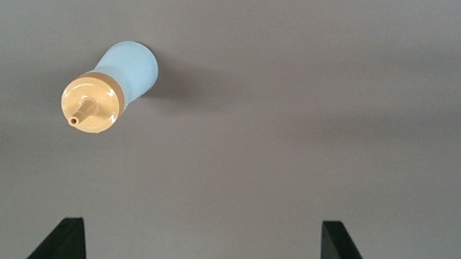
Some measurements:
Please give the horizontal and the vertical move that line up the jaws with the bottle at (111, 86). Answer in a sentence. -> Jog 9.8 cm left and 3.2 cm up.
The bottle at (111, 86) — how far ahead of the fingertips along the approach axis? Tell me briefly. -> Around 20.8 cm to go.
